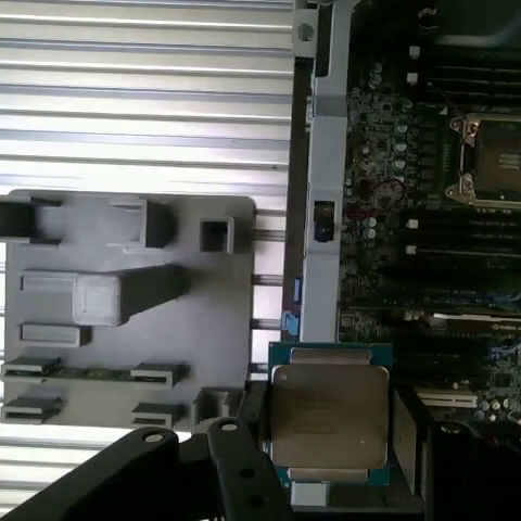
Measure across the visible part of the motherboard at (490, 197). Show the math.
Real size: about 30.8 cm
Edges: (490, 51), (490, 422)
Size in pixels = 422 - 51 = 371 px
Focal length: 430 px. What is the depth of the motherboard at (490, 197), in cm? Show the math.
Distance from the camera = focal length * real size / size in pixels = 430 * 30.8 / 371 = 35.7 cm
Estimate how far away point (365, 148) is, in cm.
35.2
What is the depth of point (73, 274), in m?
0.367
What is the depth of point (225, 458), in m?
0.096
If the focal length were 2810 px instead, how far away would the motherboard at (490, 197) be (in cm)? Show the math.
Distance from the camera = focal length * real size / size in pixels = 2810 * 30.8 / 371 = 233.3 cm
